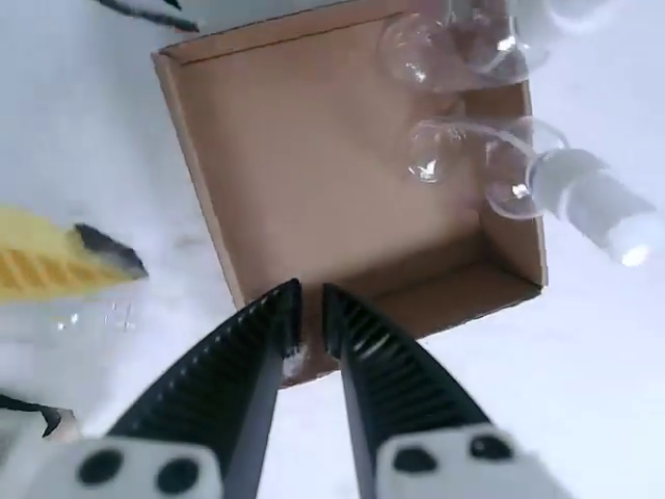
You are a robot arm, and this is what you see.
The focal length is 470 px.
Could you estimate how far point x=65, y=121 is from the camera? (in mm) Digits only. 232
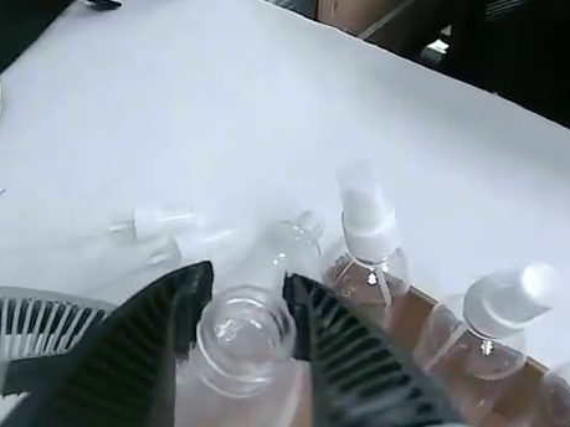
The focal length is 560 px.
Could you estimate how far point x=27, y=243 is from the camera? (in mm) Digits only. 367
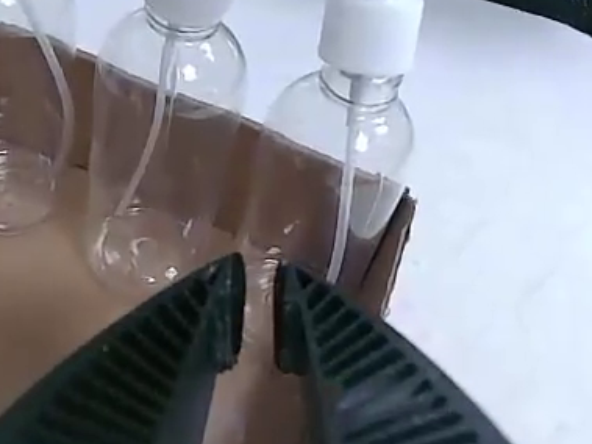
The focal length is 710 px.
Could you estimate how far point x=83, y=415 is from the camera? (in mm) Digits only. 95
